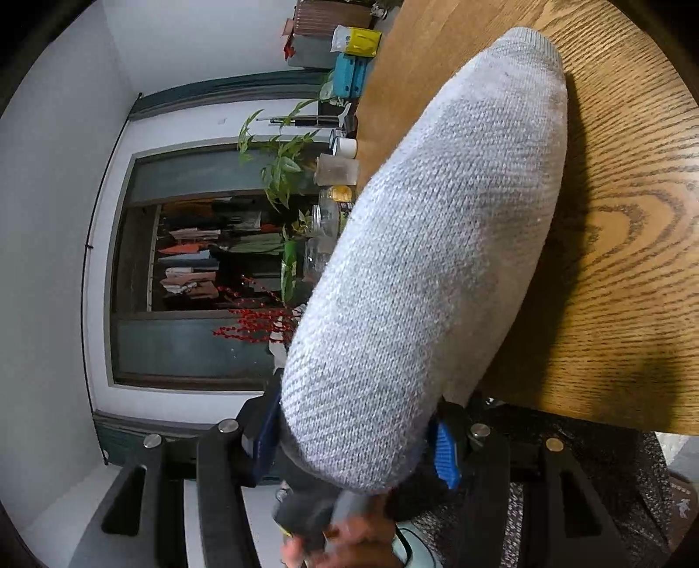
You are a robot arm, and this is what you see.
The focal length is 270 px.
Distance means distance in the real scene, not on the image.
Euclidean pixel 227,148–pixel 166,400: 7.5 feet
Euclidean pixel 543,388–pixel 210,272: 8.4 feet
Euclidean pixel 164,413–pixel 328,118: 9.6 feet
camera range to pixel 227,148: 6.8 feet
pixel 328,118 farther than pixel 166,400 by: 1.6 feet
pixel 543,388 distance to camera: 0.5 feet
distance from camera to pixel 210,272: 7.4 feet
